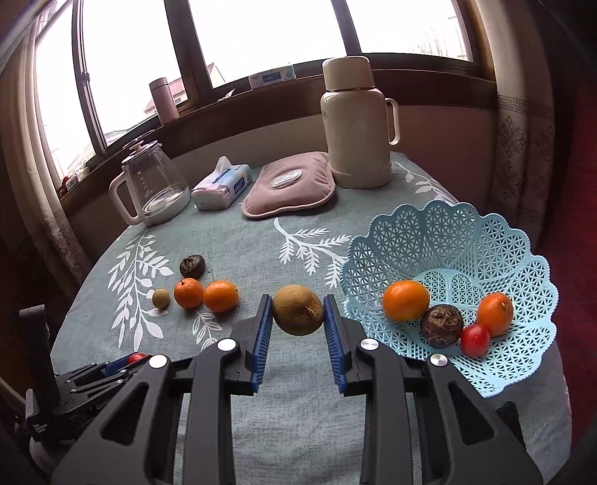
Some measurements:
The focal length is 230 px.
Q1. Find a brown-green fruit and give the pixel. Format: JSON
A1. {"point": [297, 314]}

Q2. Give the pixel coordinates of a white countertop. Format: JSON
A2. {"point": null}

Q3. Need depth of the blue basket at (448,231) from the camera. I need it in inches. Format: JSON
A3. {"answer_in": 9.0}

